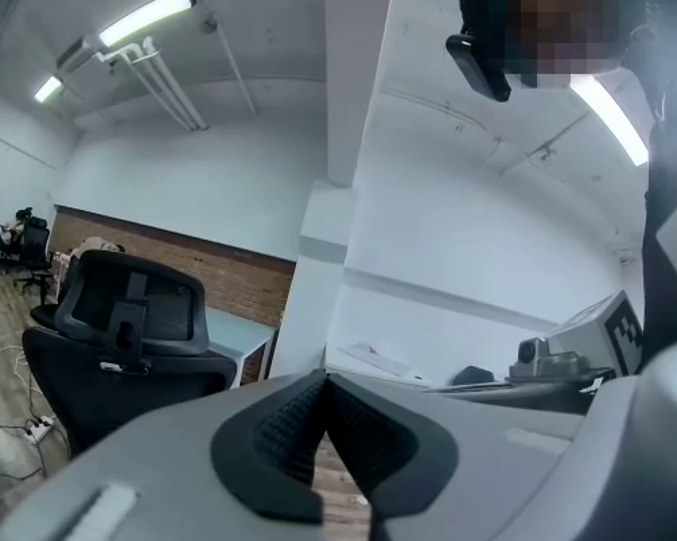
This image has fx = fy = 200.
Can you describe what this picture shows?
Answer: A wide-angle view past a gripper's dark jaws shows an office-like room with white walls, ceiling lights, a wooden floor and black chairs.
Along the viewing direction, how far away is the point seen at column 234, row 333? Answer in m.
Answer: 1.40 m
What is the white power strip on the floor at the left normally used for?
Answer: Supplying power to several plugs
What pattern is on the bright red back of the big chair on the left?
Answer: The chair back is black, not red
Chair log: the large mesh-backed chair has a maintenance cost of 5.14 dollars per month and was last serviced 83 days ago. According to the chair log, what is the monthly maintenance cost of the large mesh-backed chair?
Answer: Its maintenance cost is 5.14 dollars per month.
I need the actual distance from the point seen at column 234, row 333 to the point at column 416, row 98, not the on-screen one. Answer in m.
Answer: 2.66 m
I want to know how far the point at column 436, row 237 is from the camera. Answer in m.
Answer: 1.96 m
